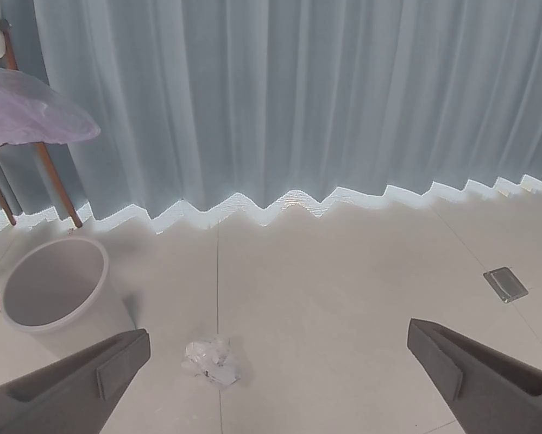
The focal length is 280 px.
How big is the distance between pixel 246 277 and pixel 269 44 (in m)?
0.60

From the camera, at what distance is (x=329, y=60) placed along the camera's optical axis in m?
0.66

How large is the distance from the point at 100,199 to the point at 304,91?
0.75 metres

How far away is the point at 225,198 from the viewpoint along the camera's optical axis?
95.8cm

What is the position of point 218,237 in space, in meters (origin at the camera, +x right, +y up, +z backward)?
(-0.164, -0.065, -0.870)

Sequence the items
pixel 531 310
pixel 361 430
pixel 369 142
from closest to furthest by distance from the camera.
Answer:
pixel 361 430 → pixel 531 310 → pixel 369 142

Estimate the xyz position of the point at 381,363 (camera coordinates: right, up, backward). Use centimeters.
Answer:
(23.2, -31.5, -54.4)

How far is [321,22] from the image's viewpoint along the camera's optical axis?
608 millimetres

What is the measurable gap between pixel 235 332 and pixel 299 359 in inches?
6.18

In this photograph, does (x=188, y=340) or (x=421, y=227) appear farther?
(x=421, y=227)

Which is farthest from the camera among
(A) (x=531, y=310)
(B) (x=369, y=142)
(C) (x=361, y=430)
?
(B) (x=369, y=142)

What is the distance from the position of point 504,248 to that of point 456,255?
0.608 ft

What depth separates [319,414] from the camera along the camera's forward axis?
476 millimetres

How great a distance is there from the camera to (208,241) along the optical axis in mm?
859

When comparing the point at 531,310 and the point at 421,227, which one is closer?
the point at 531,310

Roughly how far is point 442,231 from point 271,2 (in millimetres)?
846

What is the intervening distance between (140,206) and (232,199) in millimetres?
329

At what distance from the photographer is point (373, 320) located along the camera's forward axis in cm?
62.9

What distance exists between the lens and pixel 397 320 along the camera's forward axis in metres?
0.62

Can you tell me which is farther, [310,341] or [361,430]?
[310,341]

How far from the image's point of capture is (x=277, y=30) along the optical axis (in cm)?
59.8

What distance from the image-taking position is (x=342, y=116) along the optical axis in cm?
77.1

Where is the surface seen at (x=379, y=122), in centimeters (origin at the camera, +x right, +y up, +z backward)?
(33.4, 28.6, -79.7)
